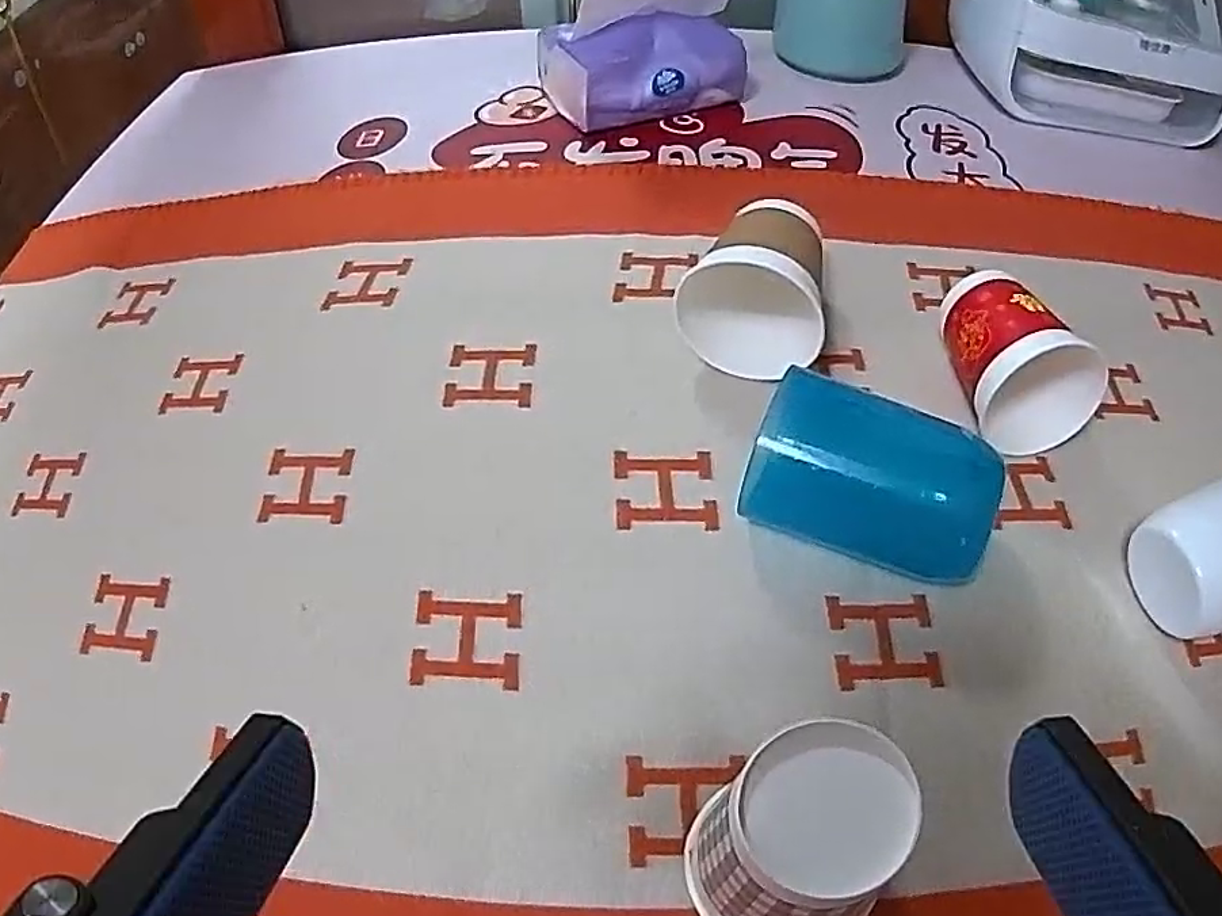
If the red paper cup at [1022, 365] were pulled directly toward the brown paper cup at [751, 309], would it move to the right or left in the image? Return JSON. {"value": "left"}
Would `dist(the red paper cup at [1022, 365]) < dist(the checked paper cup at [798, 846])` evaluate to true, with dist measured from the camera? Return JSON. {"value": "no"}
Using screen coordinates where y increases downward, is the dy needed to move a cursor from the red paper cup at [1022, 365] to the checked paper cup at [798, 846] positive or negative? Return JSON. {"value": "positive"}
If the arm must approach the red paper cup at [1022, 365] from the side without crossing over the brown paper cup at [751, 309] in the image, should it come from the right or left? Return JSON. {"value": "right"}
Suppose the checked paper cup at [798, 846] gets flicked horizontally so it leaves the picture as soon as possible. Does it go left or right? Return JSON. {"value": "right"}
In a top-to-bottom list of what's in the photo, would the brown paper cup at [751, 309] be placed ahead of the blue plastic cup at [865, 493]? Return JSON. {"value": "yes"}
